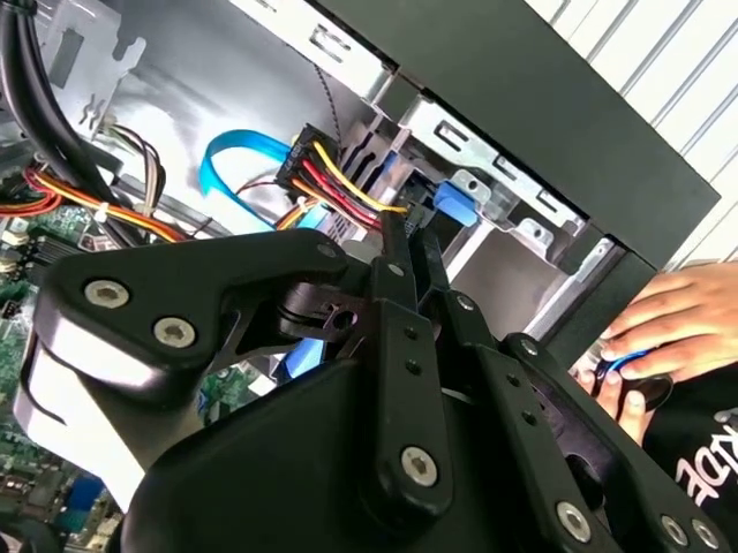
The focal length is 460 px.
<question>9.5 centimetres — is point (512, 154) closer than that to the camera?
a: Yes b: No</question>
<answer>b</answer>
<question>Is point (87, 51) located more distant from the camera compared to point (593, 485)?
a: Yes b: No</question>
<answer>a</answer>
<question>Is point (385, 520) located more distant from the camera compared to point (142, 59)?
a: No b: Yes</question>
<answer>a</answer>
<question>What's the distance to point (529, 307) from the camera position?
a: 20 centimetres b: 13 centimetres</question>
<answer>a</answer>
<question>How far from the camera would you say point (318, 194) is?
a: 19 centimetres b: 9 centimetres c: 4 centimetres d: 2 centimetres</question>
<answer>a</answer>
<question>Calculate the distance from point (318, 194) to point (593, 485).
a: 30 centimetres b: 14 centimetres</question>
<answer>b</answer>
